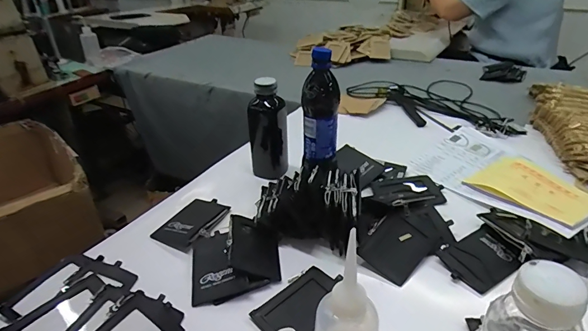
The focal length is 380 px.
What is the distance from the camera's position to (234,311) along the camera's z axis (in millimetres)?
453

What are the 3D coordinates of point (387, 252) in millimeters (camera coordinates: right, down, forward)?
(129, 120, 522)

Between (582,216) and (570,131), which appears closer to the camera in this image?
(582,216)

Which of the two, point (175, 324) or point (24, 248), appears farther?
point (24, 248)

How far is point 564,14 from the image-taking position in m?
1.630

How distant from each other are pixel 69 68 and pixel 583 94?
1.718m

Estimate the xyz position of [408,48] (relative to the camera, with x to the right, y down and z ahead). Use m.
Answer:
(0.442, -0.451, 1.453)

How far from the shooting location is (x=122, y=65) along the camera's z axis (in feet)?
5.026

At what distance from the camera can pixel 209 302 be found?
0.461 metres

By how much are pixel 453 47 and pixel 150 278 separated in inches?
80.95

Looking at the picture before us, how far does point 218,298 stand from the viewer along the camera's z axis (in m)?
0.463

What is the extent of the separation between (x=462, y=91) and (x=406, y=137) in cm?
39.8

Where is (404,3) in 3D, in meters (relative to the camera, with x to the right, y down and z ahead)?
(0.686, -1.000, 2.335)

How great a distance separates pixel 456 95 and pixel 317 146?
65.9 cm

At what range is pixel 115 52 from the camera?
149.0 centimetres

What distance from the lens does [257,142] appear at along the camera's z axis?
2.420ft

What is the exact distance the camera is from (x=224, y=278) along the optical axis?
48.4 centimetres

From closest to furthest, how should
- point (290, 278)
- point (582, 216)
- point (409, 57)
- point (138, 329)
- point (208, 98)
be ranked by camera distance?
point (138, 329)
point (290, 278)
point (582, 216)
point (208, 98)
point (409, 57)

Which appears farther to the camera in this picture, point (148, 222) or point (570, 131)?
point (570, 131)

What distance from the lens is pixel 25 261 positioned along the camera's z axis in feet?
3.558

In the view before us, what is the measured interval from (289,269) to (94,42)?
1.551m

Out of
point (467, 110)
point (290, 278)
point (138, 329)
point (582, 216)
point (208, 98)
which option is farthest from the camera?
point (208, 98)

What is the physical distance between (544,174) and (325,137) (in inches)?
15.86
